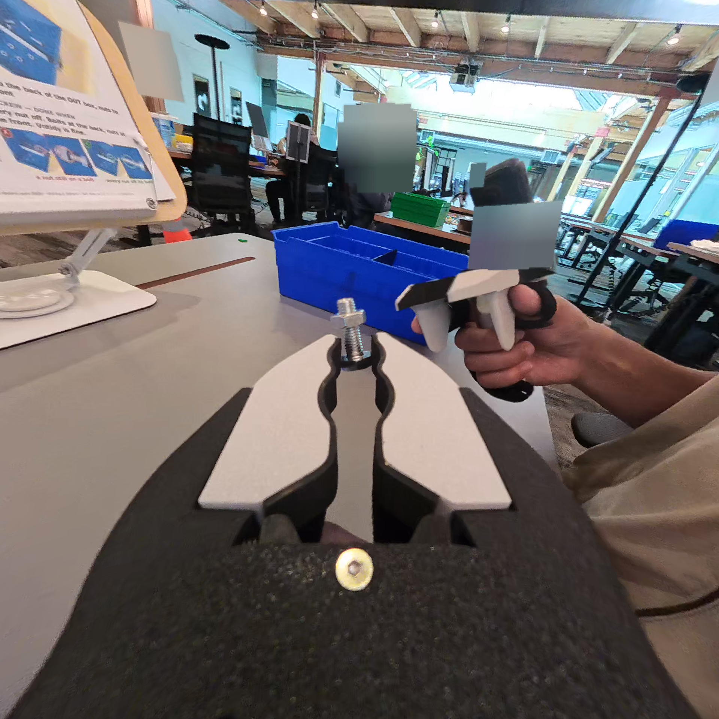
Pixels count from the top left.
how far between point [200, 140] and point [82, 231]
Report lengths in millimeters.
approx. 1498 millimeters

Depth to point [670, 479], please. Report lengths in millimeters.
approx. 230 millimeters

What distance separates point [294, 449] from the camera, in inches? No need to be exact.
approx. 3 inches

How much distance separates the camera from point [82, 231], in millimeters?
approx. 2745 millimeters

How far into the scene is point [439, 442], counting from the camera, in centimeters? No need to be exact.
approx. 8 centimeters

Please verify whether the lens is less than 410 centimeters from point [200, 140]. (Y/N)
Y

